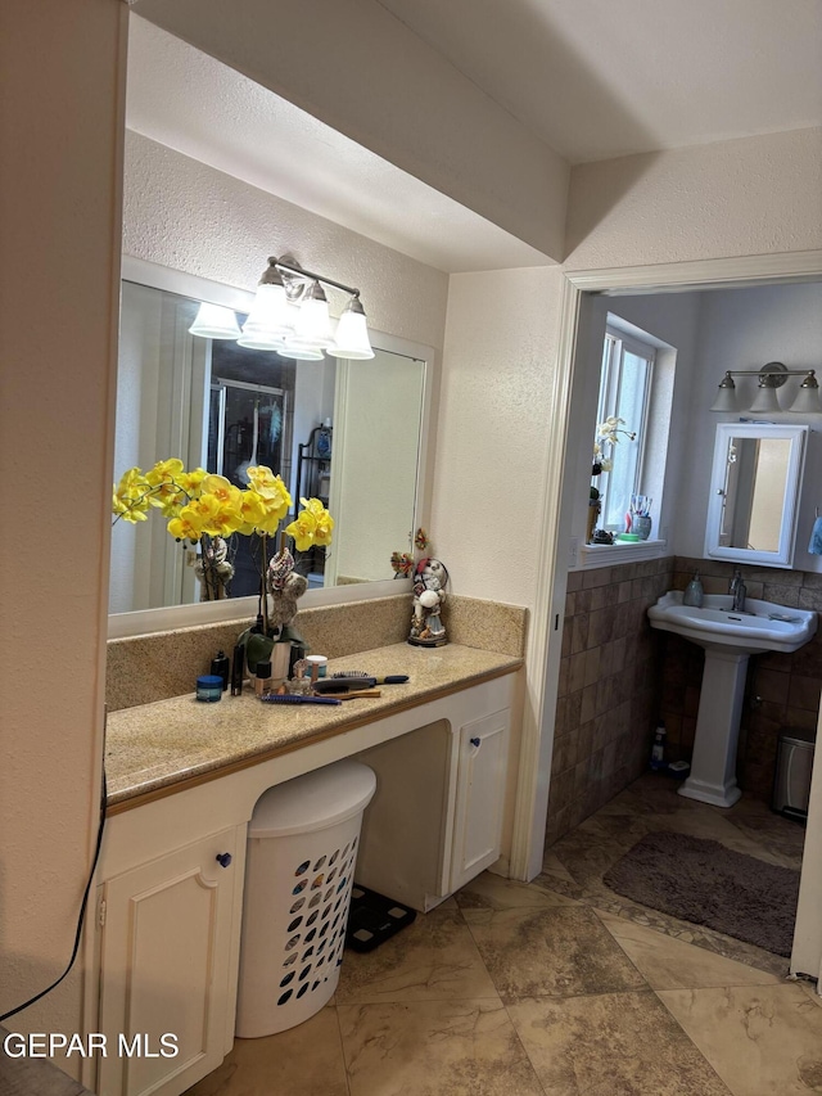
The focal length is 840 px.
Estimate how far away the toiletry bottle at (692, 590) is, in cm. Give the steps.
Edge pixels: (697, 573), (691, 607)
True size ≈ 16.8 cm
Size in the image = √((697 − 691)² + (607 − 573)²) = 35 px
Distance = focal length × true size ÷ size in the image = 840 × 16.8 ÷ 35 = 403.2 cm
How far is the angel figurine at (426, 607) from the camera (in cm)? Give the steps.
Edge pixels: (430, 557), (426, 647)
True size ≈ 31.2 cm
Size in the image = √((430 − 426)² + (647 − 557)²) = 90 px
Distance = focal length × true size ÷ size in the image = 840 × 31.2 ÷ 90 = 291.2 cm
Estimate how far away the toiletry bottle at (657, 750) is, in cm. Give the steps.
Edge pixels: (659, 724), (657, 770)
True size ≈ 23.3 cm
Size in the image = √((659 − 657)² + (770 − 724)²) = 46 px
Distance = focal length × true size ÷ size in the image = 840 × 23.3 ÷ 46 = 425.5 cm
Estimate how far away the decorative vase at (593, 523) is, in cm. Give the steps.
Edge pixels: (595, 500), (590, 542)
True size ≈ 17.2 cm
Size in the image = √((595 − 590)² + (542 − 500)²) = 42 px
Distance = focal length × true size ÷ size in the image = 840 × 17.2 ÷ 42 = 344.0 cm
